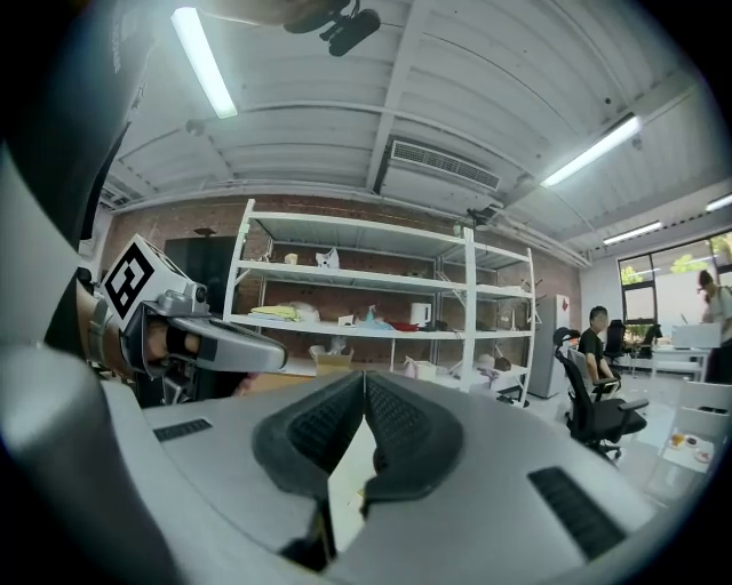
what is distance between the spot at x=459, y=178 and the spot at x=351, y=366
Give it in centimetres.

about 234.8 cm

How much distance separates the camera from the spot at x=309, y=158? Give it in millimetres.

about 1718 mm

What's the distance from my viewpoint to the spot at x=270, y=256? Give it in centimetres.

about 174.3 cm

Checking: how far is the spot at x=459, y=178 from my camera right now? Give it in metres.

about 1.621 m

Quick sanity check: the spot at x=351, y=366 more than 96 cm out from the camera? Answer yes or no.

yes

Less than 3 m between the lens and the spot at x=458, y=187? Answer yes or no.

yes

